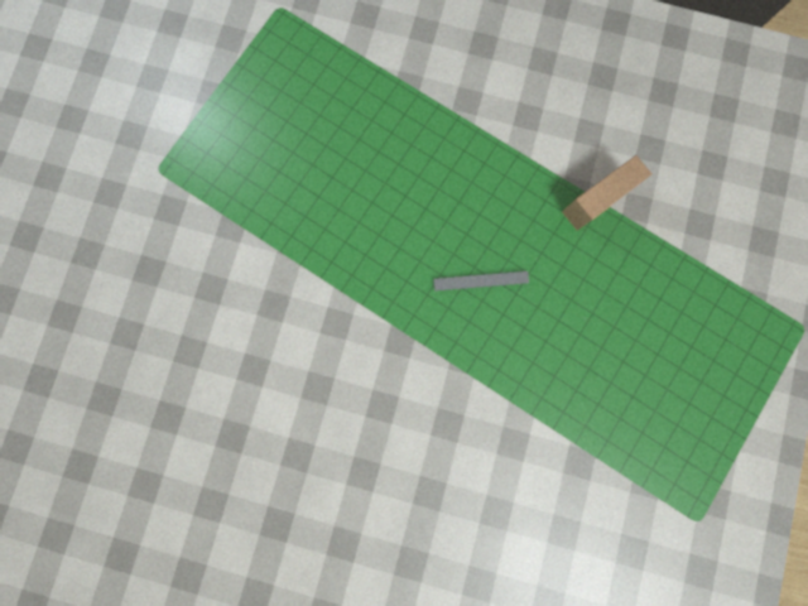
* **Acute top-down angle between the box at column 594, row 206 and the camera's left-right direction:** 37°
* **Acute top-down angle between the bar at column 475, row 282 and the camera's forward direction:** 84°
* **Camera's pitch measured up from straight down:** 7°
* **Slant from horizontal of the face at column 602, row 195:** 0°
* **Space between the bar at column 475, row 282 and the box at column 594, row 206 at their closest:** 6.2 centimetres
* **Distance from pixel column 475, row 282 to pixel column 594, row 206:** 11.8 centimetres
